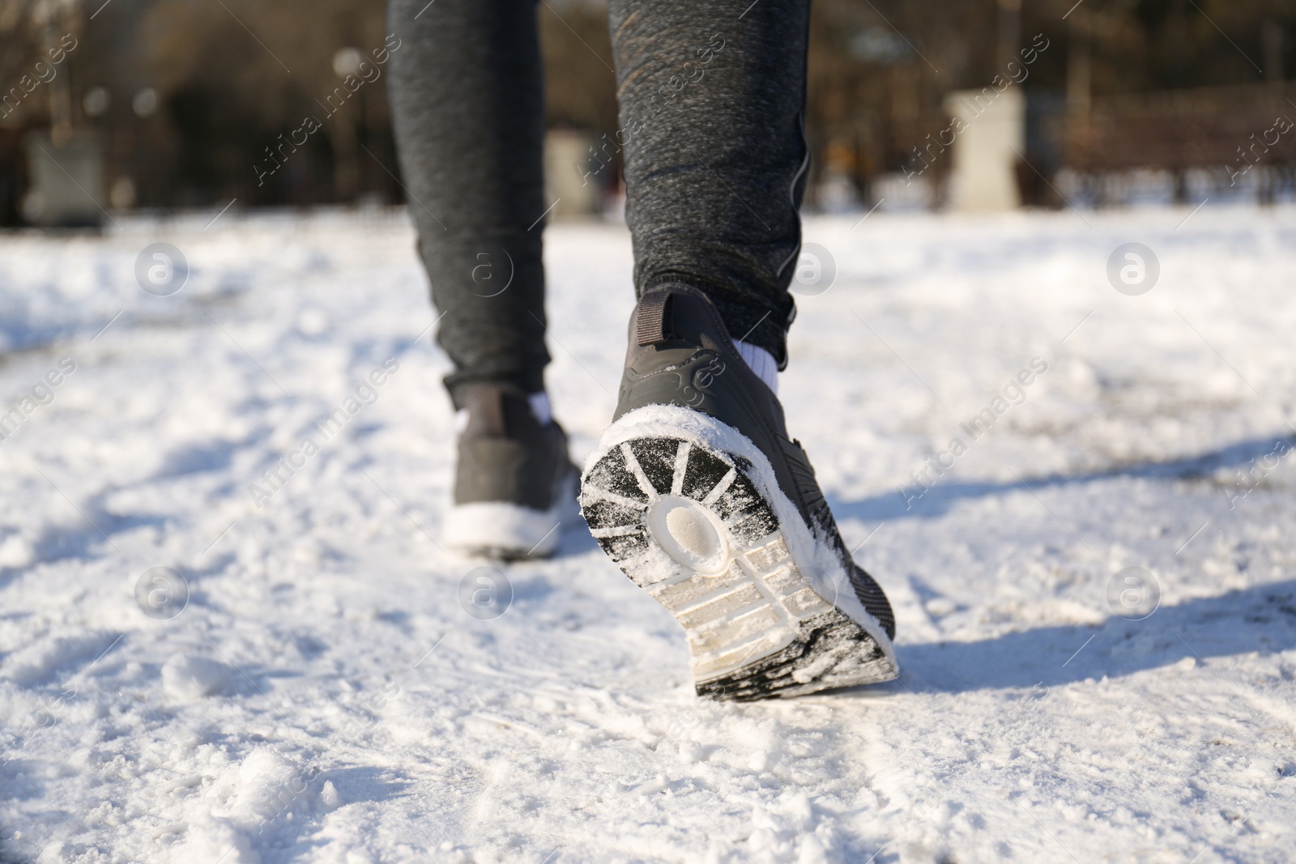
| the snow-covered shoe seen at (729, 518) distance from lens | 86.2 centimeters |
